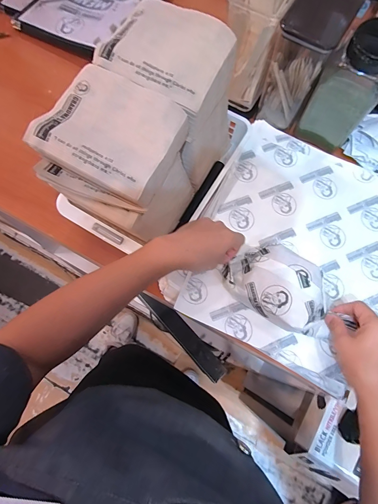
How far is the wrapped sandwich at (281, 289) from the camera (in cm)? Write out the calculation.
Edges: (223, 266), (321, 326)
True span ≈ 16.6 cm
Span in the image = √((321 − 223)² + (326 − 266)²) = 115 px
Focal length ≈ 300 px
Distance = focal length × true span ÷ span in the image = 300 × 16.6 ÷ 115 = 43.3 cm
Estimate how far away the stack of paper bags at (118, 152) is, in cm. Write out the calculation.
Edges: (32, 120), (184, 209)
True span ≈ 24.2 cm
Span in the image = √((184 − 32)² + (209 − 120)²) = 176 px
Distance = focal length × true span ÷ span in the image = 300 × 24.2 ÷ 176 = 41.2 cm
